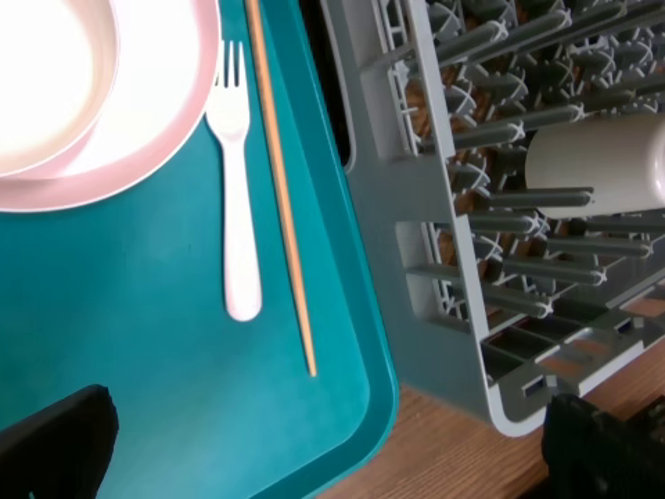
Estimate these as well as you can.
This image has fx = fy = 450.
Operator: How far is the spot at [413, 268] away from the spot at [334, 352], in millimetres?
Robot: Straight line: 89 mm.
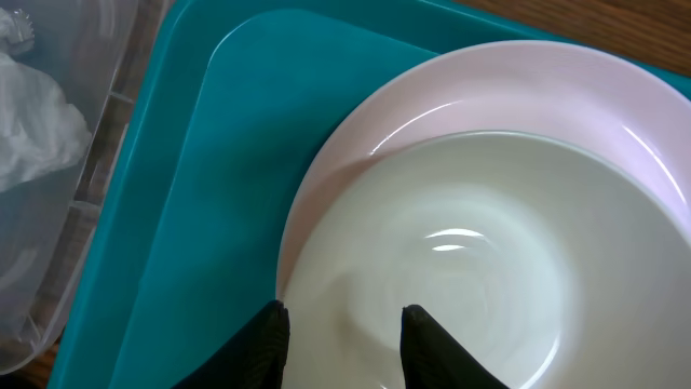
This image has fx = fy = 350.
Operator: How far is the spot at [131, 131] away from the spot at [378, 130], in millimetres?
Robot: Straight line: 93 mm.
